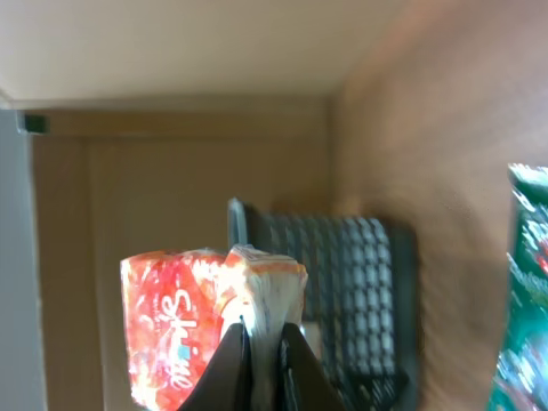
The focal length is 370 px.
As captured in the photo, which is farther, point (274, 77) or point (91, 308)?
point (91, 308)

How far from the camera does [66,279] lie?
897mm

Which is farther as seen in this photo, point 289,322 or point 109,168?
point 109,168

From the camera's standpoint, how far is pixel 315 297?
1.794 ft

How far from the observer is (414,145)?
1.887 ft

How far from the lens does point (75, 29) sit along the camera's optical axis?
0.601 metres

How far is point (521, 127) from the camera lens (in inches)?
14.99

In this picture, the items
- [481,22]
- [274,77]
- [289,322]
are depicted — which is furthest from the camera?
[274,77]

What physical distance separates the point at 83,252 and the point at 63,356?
0.869 ft

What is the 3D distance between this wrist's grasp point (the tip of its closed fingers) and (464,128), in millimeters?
459

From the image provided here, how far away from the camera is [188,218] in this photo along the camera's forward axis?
0.941 m

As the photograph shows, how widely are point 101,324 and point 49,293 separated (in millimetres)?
145

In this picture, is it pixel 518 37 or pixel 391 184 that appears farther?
pixel 391 184

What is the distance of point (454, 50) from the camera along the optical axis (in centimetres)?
47.4

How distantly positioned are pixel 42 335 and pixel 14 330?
1228 mm

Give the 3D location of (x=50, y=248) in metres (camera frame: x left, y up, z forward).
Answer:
(0.547, -0.105, 0.891)

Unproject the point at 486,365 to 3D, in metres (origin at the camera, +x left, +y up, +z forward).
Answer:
(-0.254, -0.192, 0.444)

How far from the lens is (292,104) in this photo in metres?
0.956

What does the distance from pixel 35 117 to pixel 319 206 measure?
0.741 m

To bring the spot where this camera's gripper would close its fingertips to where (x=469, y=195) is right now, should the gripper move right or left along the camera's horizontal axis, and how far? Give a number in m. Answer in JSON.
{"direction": "right", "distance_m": 0.244}

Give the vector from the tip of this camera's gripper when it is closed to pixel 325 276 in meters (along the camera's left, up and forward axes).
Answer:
(-0.080, -0.072, 0.461)

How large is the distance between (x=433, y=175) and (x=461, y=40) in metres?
0.177

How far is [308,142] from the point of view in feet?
3.168

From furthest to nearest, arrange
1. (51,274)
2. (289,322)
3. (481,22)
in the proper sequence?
(51,274) → (481,22) → (289,322)

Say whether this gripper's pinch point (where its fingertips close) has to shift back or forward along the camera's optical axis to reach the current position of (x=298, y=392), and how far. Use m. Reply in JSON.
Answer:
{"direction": "back", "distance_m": 0.033}

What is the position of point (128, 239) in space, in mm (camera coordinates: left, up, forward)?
(366, -85, 921)

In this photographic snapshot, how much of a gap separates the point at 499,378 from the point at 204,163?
74.6 centimetres
